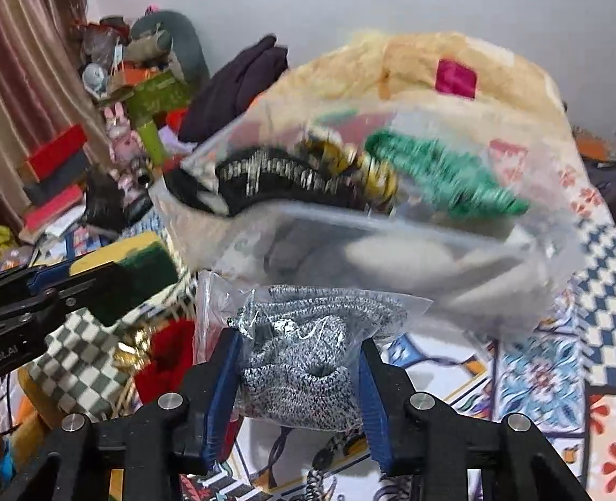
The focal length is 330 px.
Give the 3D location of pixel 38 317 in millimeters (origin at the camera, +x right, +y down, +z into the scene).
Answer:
(-125, 31, 114)

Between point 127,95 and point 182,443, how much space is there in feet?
5.741

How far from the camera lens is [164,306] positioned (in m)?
0.233

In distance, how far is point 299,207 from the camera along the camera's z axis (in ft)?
0.546

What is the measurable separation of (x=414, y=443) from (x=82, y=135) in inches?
54.42

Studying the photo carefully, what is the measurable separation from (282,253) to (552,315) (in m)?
0.188

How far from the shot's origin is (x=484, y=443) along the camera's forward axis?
0.063 metres

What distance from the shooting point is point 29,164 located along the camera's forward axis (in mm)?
825

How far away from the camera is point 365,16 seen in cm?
119.5

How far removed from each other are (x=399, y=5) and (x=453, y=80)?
2.953ft

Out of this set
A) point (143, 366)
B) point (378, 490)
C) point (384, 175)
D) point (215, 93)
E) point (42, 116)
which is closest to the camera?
point (378, 490)

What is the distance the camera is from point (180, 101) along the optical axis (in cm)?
156.4

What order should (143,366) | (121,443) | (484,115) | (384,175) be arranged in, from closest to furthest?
(121,443) < (143,366) < (384,175) < (484,115)

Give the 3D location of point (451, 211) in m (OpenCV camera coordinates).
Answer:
(0.077, -0.021, 0.165)

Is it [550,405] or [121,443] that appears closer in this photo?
[121,443]

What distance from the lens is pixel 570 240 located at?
0.422ft

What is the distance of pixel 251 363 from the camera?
0.373ft

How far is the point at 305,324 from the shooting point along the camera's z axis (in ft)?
0.396

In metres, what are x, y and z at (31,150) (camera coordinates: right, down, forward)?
(-1.451, -0.544, 1.243)

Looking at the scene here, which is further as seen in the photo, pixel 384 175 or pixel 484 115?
pixel 484 115

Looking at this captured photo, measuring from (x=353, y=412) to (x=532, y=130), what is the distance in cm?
61.5

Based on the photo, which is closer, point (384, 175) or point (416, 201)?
point (416, 201)

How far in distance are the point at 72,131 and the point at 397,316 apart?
1.327 metres
